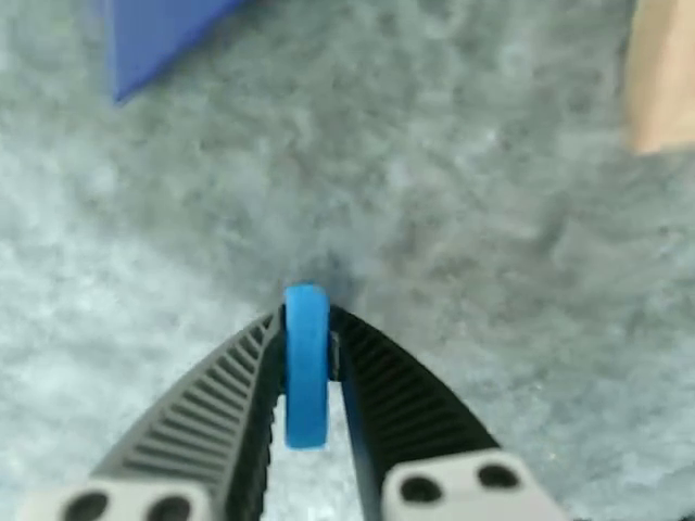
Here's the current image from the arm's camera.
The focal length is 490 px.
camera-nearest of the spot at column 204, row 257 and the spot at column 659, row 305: the spot at column 204, row 257
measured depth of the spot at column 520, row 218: 11.0 cm
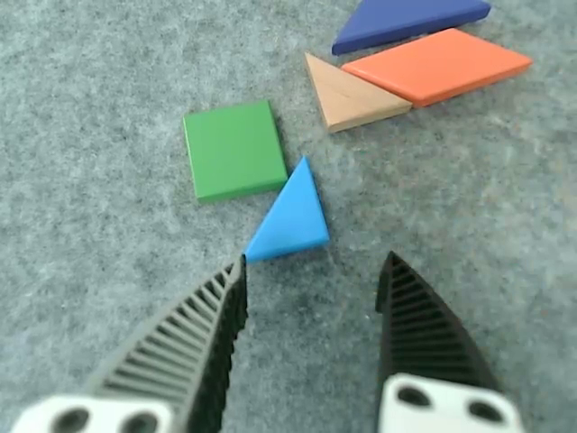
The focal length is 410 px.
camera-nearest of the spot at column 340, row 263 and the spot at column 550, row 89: the spot at column 340, row 263
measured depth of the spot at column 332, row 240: 14.2 cm
